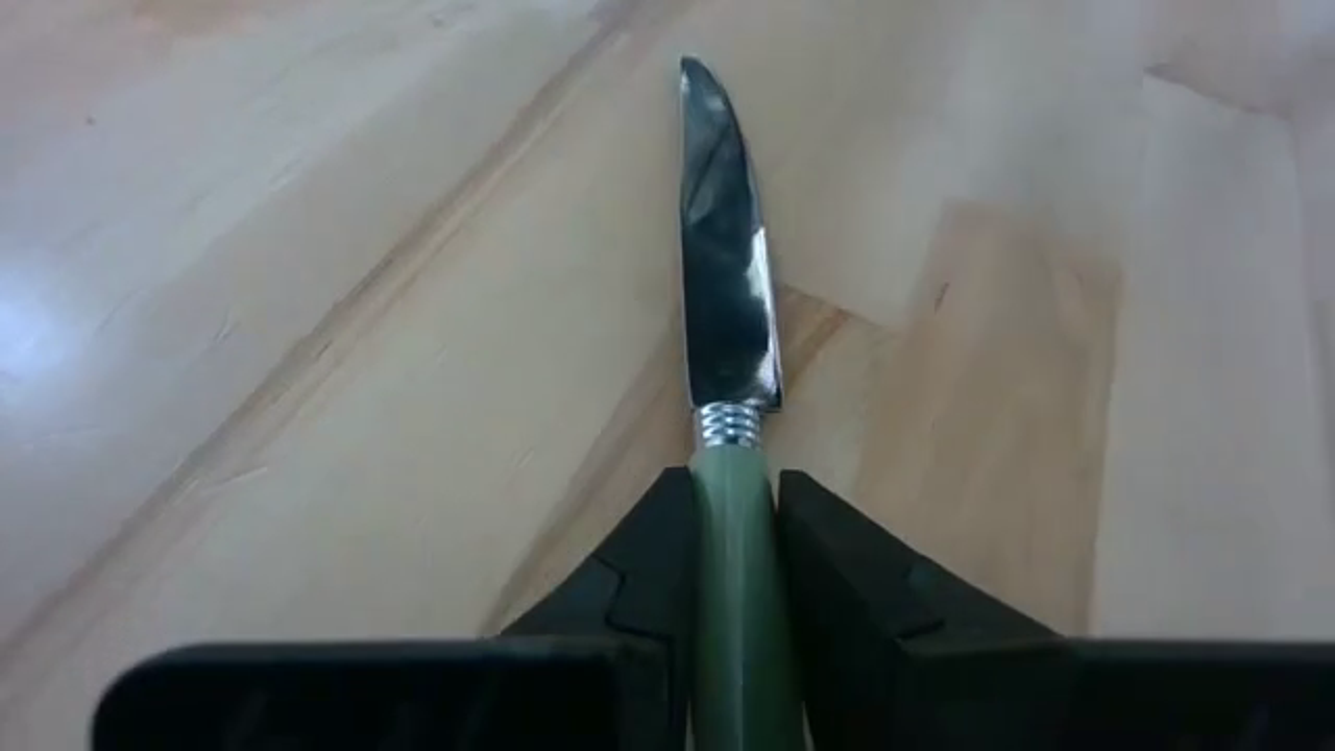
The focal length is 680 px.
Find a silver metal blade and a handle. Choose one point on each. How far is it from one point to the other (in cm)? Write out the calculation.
Silver metal blade: pixel (724, 257), depth: about 13.1 cm
Handle: pixel (747, 706), depth: about 8.5 cm
Offset in the image plane: about 6.5 cm
Depth offset = 13.1 - 8.5 = 4.6 cm
Straight-line distance = sqrt(offset in the image plane^2 + depth offset^2) = sqrt(6.5^2 + 4.6^2) = 8.0 cm
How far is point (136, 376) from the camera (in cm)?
11.5
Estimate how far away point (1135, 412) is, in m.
0.134
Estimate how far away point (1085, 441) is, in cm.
12.9
